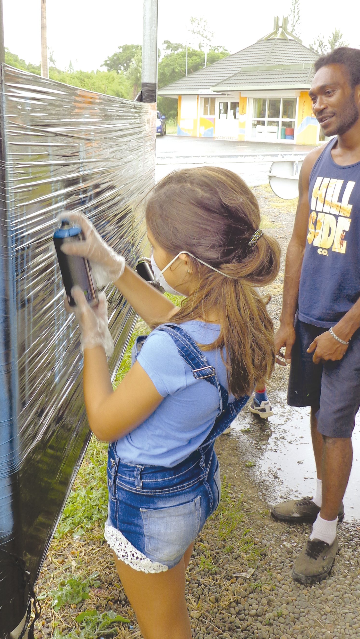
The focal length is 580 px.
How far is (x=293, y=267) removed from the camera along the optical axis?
242 cm

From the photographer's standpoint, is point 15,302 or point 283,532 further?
point 283,532

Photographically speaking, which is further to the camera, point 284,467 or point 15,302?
point 284,467

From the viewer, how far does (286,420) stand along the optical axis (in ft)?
10.9

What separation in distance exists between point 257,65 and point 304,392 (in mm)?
28705

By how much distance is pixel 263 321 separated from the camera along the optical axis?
123 centimetres

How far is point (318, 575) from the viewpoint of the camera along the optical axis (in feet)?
6.76

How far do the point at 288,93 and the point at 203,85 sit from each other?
5.38 m

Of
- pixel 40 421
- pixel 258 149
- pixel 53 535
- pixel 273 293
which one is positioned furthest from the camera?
pixel 258 149

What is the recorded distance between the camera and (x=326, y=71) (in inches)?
80.3

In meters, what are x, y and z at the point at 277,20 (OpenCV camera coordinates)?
(4.88, -14.94, 28.28)

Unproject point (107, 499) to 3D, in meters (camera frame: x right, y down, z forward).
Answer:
(-0.31, 0.76, 2.46)

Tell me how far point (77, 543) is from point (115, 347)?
2.56 ft

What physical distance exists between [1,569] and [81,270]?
1.82ft

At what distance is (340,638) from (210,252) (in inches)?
54.8

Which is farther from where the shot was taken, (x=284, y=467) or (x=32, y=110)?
(x=284, y=467)

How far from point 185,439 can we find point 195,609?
1.05 m

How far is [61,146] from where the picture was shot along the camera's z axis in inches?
50.0

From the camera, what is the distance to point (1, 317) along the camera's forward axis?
3.04 ft

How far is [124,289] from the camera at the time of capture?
1428 millimetres

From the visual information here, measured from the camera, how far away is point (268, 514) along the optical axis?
8.07 ft

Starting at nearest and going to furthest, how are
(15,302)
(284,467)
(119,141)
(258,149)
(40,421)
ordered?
(15,302), (40,421), (119,141), (284,467), (258,149)

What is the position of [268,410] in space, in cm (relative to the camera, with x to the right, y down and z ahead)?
(50, 51, 324)
